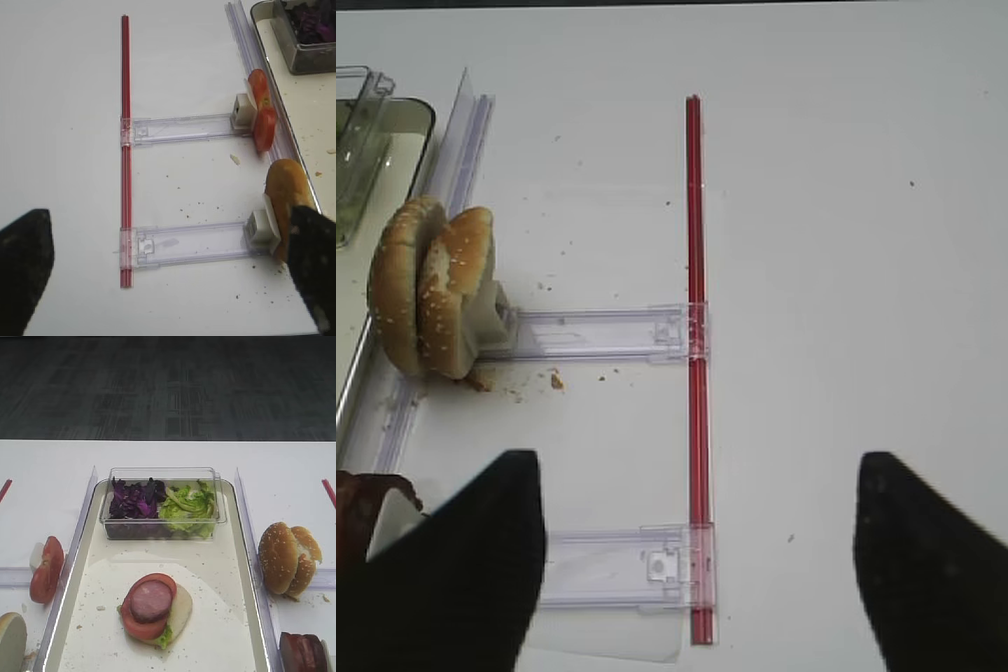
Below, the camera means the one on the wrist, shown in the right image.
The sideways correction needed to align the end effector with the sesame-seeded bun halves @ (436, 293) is 5in left.
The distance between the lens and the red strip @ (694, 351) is 16in.
